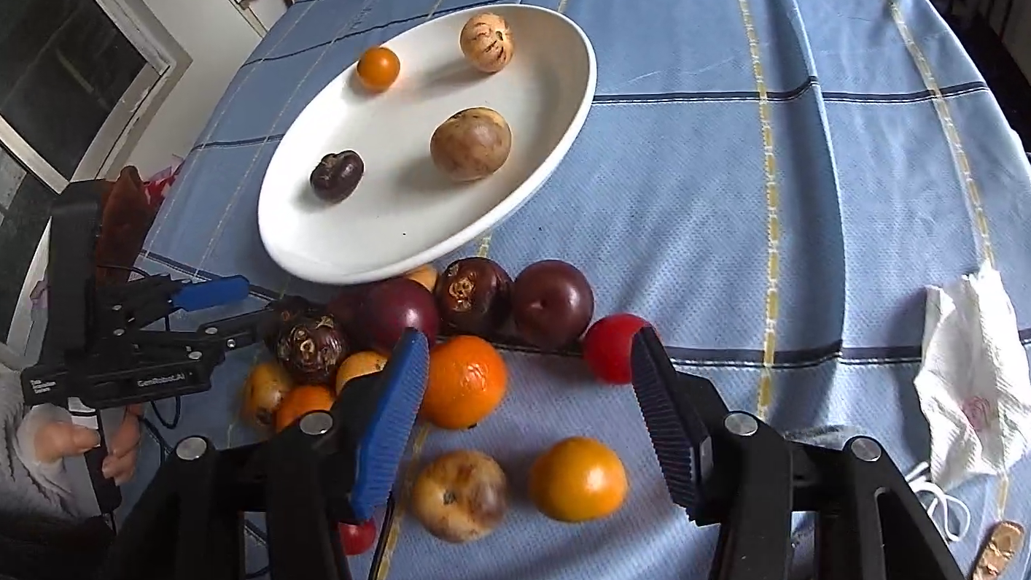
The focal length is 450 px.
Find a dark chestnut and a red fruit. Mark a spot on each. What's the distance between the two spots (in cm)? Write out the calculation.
Dark chestnut: pixel (337, 176), depth ≈ 28.1 cm
Red fruit: pixel (613, 346), depth ≈ 17.7 cm
Gap in the image plane ≈ 18.2 cm
Depth gap = 28.1 - 17.7 = 10.4 cm
Straight-line distance = √(gap in the image plane² + depth gap²) = √(18.2² + 10.4²) = 21.0 cm
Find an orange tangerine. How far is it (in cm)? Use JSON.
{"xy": [465, 381], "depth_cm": 17.9}
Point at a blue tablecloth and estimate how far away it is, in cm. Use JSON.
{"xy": [784, 164], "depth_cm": 21.9}
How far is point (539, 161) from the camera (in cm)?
24.1
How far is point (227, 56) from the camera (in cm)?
122.5
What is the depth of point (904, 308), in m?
0.157
